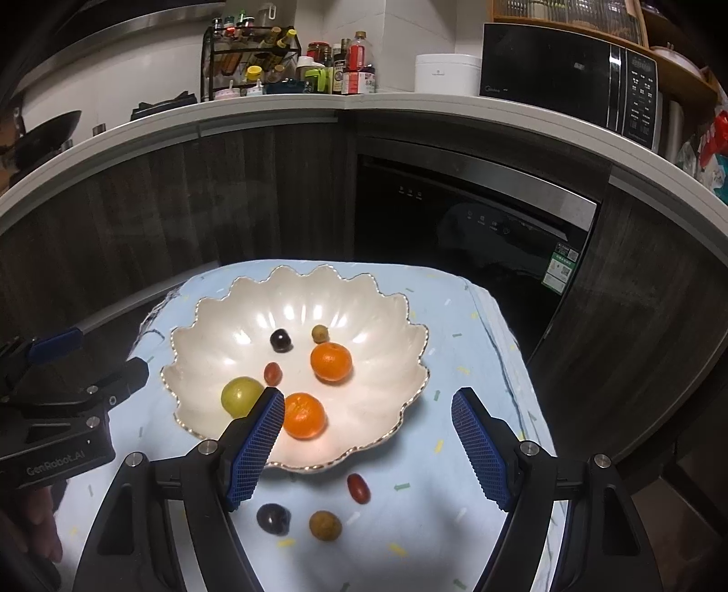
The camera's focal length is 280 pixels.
How far is the green fruit at (239, 395) from where the picture was taken (millimeters)? A rough figure will do. Number only.
234

What distance separates the dark grape at (273, 518) from the brown fruit at (324, 525) (millimeters)? A rough figure will do. Number only.
42

Looking at this photo, what's the depth of the red grape at (358, 488) (millimeters)? A rough figure will do. Number only.
207

Who is nearer to the camera, the dark grape at (273, 518) or the white scalloped bowl at (401, 364)?
dark grape

Any idea how far the green fruit at (239, 395) is from the surface at (143, 246) (millimeters)? A rough figure will do. Number only.
498

